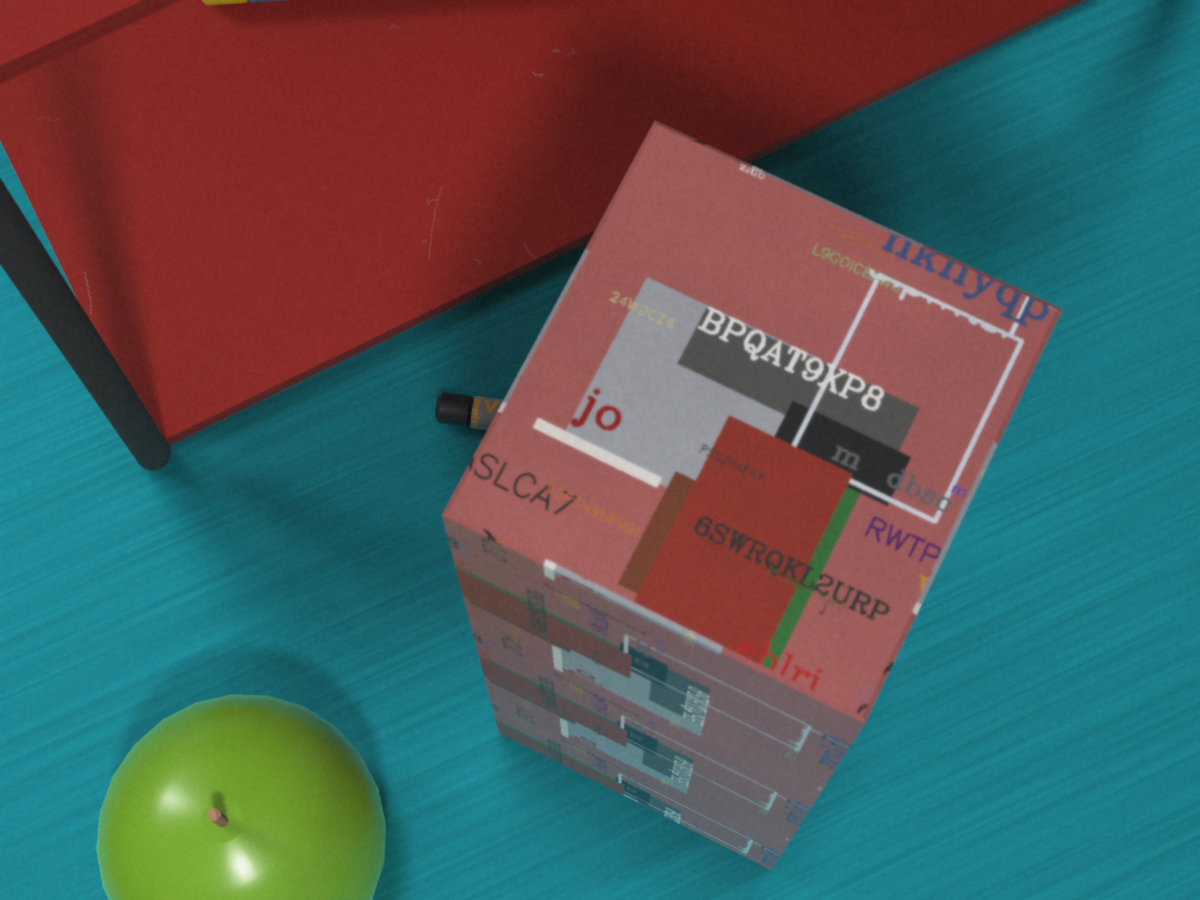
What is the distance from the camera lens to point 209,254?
0.563 metres

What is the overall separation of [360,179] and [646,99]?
0.236 feet

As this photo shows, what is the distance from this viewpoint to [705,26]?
1.901 feet

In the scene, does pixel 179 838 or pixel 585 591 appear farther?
pixel 179 838

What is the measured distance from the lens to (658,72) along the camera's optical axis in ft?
1.890

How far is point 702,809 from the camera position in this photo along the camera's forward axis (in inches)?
19.41

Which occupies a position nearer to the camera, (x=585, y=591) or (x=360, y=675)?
(x=585, y=591)

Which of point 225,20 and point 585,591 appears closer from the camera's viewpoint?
point 585,591

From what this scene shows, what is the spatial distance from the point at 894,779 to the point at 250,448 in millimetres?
167

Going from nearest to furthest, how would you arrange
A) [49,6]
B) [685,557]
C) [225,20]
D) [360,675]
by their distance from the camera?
1. [685,557]
2. [49,6]
3. [360,675]
4. [225,20]

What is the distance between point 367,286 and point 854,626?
24.6 centimetres

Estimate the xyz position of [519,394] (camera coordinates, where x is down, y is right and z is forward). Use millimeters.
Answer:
(-8, -12, 351)

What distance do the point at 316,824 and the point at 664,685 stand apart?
122 millimetres

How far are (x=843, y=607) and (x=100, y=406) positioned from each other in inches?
8.66

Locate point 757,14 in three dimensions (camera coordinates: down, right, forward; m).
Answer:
(-0.107, 0.039, 0.580)

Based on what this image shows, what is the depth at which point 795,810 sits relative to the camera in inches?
17.21

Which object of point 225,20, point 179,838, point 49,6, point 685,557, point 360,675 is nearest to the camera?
point 685,557

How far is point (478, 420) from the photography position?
551mm

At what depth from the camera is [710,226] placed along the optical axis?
0.359 meters

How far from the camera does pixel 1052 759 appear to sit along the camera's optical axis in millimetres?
535

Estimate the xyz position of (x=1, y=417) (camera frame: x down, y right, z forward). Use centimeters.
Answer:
(-0.8, -14.1, 55.8)

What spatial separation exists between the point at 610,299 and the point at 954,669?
214mm

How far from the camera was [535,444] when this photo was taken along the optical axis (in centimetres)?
34.9
